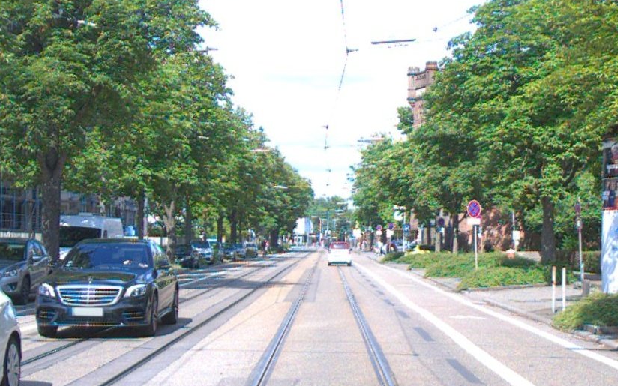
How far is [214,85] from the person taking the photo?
6702 centimetres

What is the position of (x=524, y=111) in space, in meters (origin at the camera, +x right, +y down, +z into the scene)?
(7.57, -2.73, 42.61)

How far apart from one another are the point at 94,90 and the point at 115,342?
25.1 meters

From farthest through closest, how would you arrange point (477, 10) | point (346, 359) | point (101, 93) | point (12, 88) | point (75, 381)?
1. point (477, 10)
2. point (101, 93)
3. point (12, 88)
4. point (346, 359)
5. point (75, 381)

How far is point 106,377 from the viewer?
13536 mm

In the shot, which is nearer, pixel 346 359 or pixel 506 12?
pixel 346 359

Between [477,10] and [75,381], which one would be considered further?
[477,10]

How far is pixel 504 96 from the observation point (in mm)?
45537

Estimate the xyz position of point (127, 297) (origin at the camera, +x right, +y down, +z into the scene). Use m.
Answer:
(-2.89, 1.59, 19.32)

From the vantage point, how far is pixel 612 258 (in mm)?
29148

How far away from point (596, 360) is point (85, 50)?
74.6 ft

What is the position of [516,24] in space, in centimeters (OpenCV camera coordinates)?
(773, -599, 4538)

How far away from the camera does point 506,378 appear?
14013mm

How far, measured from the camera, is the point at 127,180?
54.0 meters

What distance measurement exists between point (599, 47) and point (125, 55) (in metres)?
15.1

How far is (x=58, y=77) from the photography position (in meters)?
32.3

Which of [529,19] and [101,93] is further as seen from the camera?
[529,19]

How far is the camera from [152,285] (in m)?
19.9

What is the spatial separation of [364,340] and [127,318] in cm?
380

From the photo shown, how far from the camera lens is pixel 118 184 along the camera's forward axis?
54560 millimetres

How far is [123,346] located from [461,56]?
2950 centimetres

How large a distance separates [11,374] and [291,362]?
4.91 m

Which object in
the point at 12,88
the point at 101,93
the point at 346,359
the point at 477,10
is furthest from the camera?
the point at 477,10
